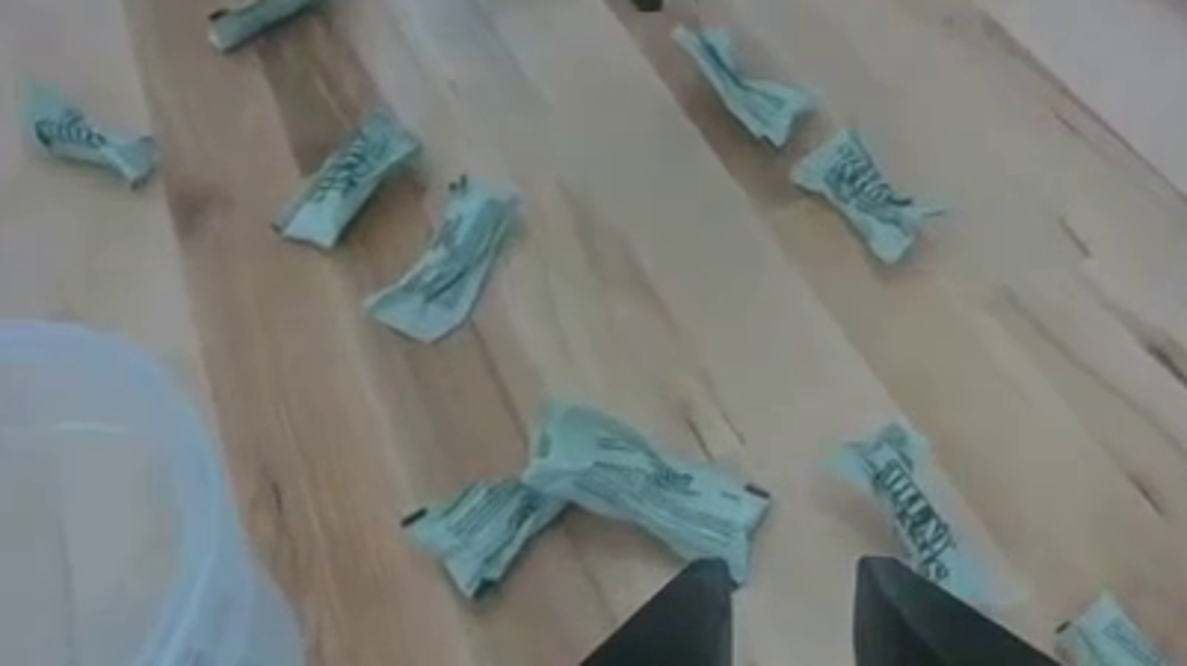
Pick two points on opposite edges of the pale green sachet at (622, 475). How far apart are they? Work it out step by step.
Physical size: about 6.1 cm
Edges: (536, 435), (750, 535)
Apparent size = sqrt((750 - 536)^2 + (535 - 435)^2) = 236 px
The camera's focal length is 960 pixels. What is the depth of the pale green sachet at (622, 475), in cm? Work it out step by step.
Distance = focal length * physical size / apparent size = 960 * 6.1 / 236 = 24.8 cm
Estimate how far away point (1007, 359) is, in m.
0.280
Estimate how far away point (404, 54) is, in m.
0.363
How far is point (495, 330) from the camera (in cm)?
28.9
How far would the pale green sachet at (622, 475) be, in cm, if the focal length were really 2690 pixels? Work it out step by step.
Distance = focal length * physical size / apparent size = 2690 * 6.1 / 236 = 69.5 cm
